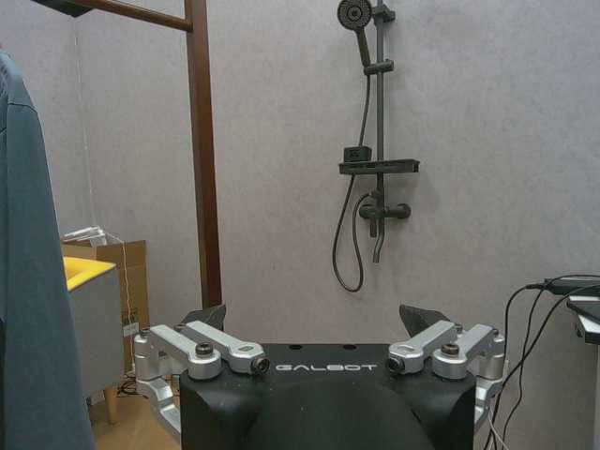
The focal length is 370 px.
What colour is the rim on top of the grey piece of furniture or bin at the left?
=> The rim is yellow.
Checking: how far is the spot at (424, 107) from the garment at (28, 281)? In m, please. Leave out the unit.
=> 1.27
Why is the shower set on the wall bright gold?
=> The shower set isn't gold; it's dark grey or black.
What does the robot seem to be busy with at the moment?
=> No clear task; the gripper appears idle and empty.
